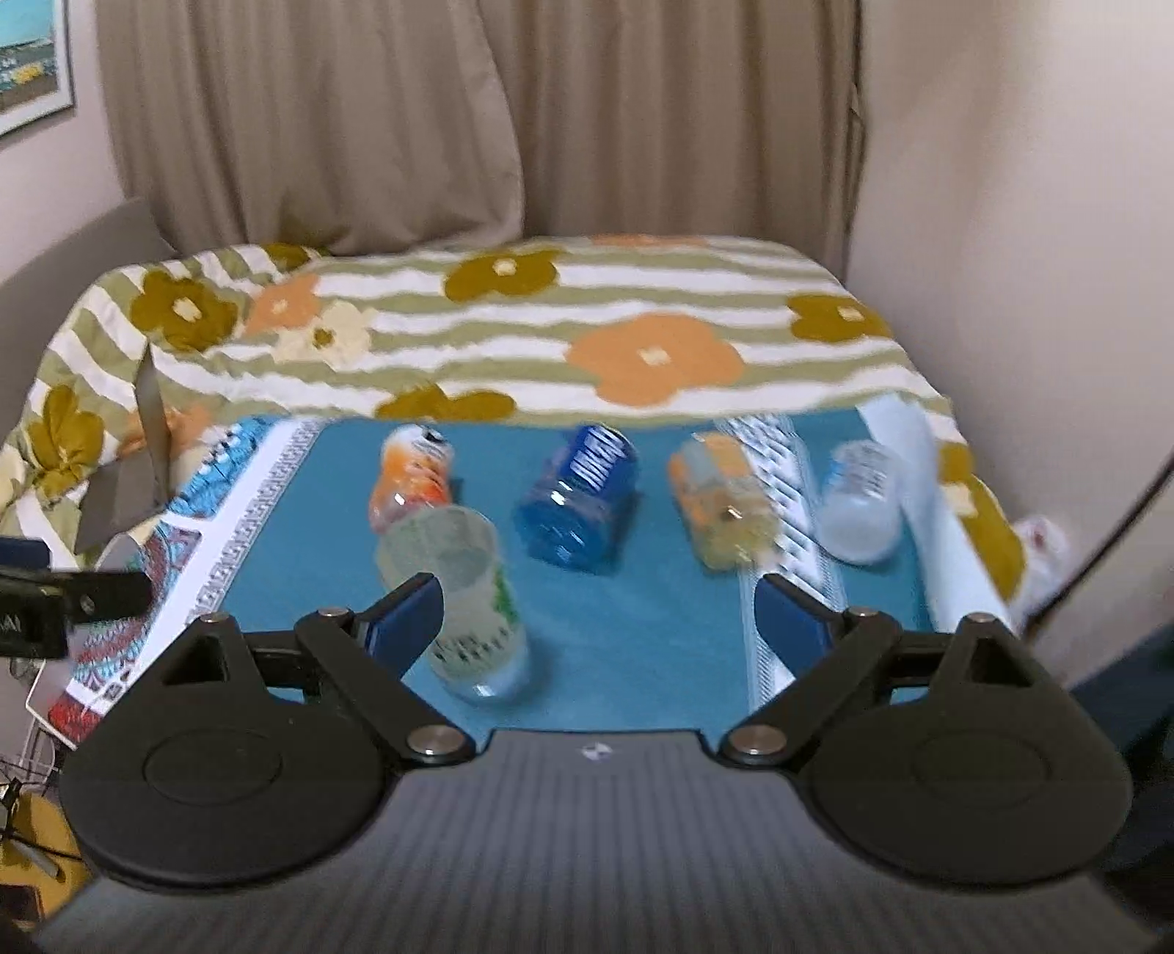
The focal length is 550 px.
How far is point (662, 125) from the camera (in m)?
1.24
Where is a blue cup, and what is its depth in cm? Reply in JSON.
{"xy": [578, 492], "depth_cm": 34.6}
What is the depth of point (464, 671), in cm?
26.9
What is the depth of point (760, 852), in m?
0.04
